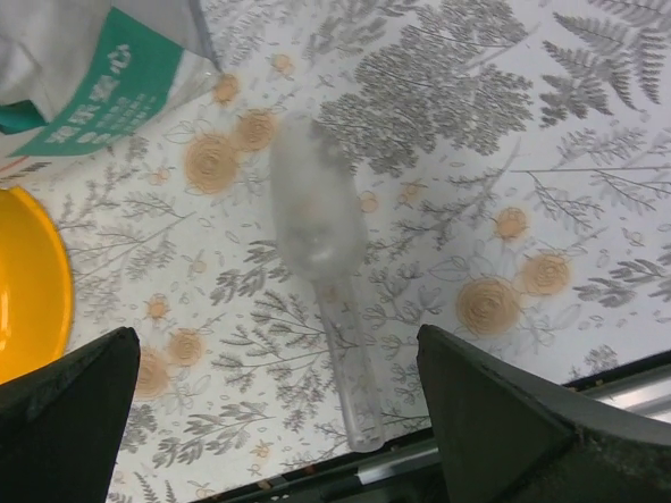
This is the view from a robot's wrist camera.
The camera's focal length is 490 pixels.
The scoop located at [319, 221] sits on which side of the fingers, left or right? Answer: right
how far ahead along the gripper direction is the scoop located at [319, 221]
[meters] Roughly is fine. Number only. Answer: 0.17
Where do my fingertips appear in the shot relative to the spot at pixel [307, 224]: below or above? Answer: below
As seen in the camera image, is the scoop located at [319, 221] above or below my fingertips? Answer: above
